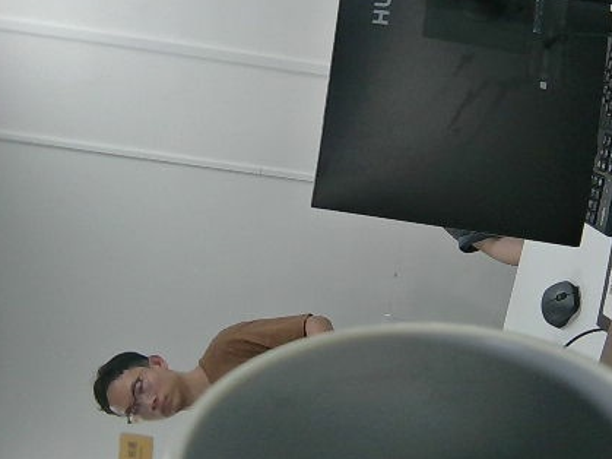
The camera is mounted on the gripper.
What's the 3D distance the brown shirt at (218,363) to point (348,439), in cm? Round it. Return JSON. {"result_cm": 197}
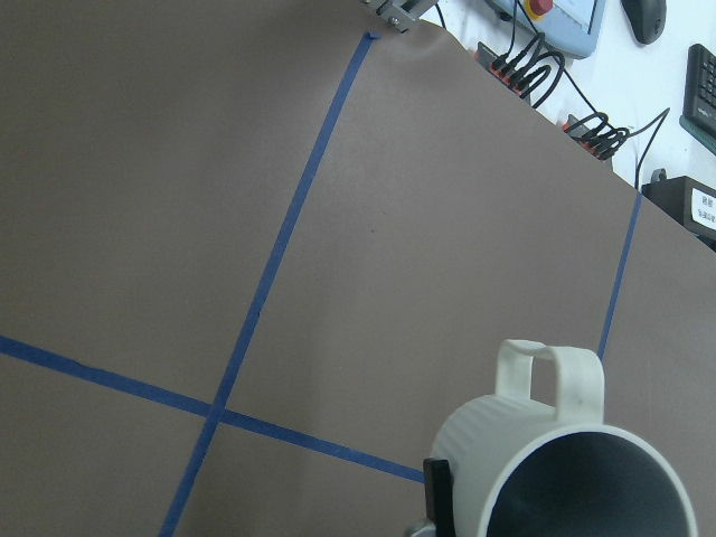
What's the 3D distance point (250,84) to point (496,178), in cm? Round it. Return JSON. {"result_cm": 26}
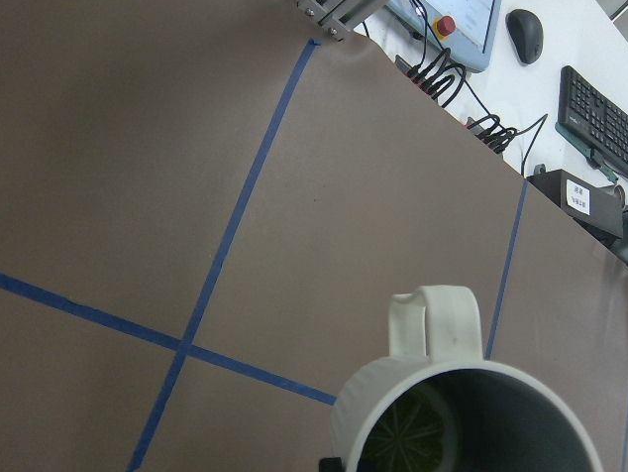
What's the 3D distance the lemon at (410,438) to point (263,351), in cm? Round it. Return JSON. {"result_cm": 25}
